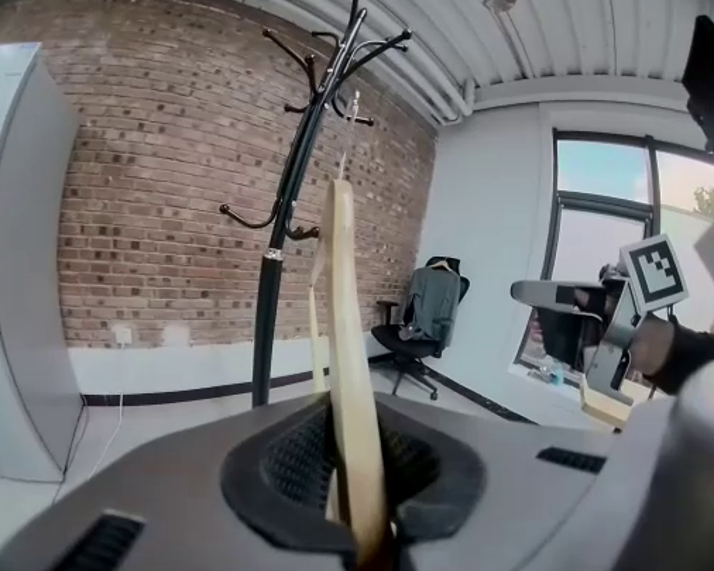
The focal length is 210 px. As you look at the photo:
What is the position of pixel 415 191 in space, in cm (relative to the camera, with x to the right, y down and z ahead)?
(56.6, -90.7, 192.8)

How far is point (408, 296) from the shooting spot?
6.423ft

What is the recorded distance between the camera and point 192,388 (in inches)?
39.41

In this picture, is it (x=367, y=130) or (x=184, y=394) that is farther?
(x=367, y=130)

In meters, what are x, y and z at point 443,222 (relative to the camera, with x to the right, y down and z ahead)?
(0.841, -0.616, 1.957)

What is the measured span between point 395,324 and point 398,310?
0.20m

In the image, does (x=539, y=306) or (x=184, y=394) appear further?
(x=184, y=394)

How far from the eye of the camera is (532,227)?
4.584 feet

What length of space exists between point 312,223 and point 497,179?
163.1 cm

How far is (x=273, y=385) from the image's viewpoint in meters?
1.34

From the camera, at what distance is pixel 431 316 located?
175.8cm

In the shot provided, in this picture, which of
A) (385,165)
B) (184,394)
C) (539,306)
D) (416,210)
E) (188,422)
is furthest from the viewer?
(416,210)

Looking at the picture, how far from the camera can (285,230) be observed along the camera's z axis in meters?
0.45

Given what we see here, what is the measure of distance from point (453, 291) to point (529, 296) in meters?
1.54

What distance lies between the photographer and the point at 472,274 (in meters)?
1.74

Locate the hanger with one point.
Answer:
(349,358)

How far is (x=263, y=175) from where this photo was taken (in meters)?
1.05

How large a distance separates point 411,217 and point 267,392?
1.90 m
